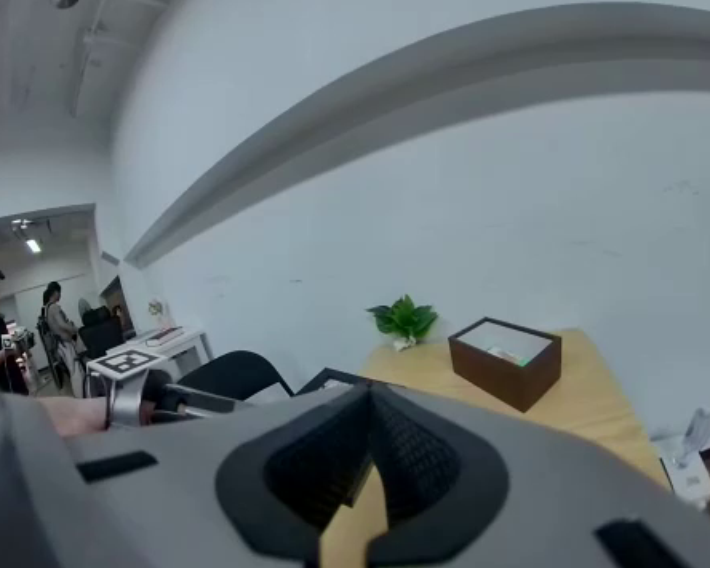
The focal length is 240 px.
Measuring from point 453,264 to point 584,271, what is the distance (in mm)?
370

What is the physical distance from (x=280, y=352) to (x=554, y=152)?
132.3 centimetres

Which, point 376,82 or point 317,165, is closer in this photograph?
point 376,82

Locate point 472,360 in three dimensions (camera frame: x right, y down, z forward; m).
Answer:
(0.252, 0.169, 0.479)

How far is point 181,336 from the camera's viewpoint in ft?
4.846

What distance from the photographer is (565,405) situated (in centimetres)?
33.9

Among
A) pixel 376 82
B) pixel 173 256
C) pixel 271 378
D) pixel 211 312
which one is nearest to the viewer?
pixel 376 82

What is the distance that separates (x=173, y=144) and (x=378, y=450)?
5.114ft

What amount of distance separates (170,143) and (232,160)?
1.993 ft

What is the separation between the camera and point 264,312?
1.150 meters

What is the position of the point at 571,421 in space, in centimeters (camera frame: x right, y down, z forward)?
(37.4, 25.0, 30.3)

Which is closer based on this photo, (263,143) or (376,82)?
(376,82)

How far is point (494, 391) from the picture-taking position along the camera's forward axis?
1.424ft

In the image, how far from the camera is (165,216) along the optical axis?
4.102ft

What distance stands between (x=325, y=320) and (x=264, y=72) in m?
0.936

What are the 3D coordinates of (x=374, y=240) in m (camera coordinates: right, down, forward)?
(0.065, -0.140, 0.770)

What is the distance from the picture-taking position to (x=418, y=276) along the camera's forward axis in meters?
0.730

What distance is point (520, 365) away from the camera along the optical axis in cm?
36.4

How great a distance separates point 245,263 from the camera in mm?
1132

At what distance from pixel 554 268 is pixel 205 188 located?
56.71 inches

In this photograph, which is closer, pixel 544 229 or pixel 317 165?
pixel 544 229

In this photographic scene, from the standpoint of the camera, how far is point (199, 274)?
1.412m

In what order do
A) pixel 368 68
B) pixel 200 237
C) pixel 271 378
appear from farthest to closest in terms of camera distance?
pixel 200 237 → pixel 271 378 → pixel 368 68
